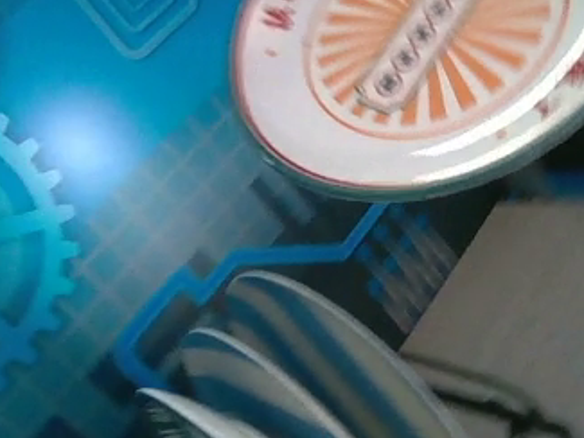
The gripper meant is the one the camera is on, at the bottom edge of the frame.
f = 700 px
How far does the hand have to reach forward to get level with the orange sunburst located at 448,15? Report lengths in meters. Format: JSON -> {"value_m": 0.251}
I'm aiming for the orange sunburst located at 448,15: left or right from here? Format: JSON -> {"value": "right"}
